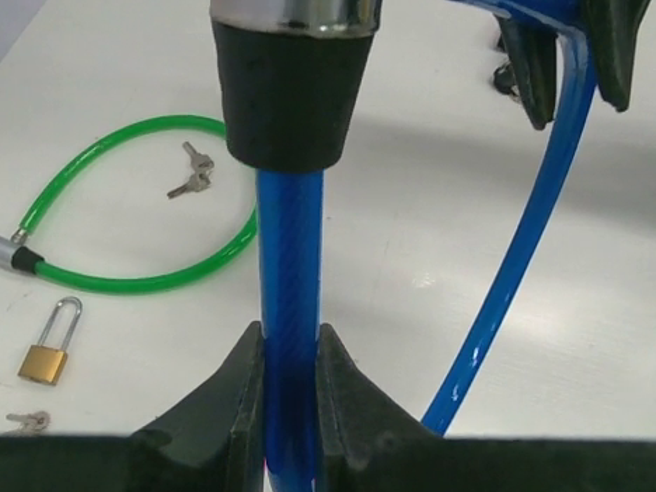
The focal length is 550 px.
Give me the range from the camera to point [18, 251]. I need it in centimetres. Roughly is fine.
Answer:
45 cm
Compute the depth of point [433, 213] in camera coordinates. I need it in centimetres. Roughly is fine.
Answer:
48 cm
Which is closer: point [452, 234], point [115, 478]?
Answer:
point [115, 478]
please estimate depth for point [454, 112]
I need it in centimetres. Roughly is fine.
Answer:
53 cm
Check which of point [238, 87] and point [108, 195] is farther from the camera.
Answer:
point [108, 195]
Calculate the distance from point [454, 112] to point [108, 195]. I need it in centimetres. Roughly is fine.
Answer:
34 cm
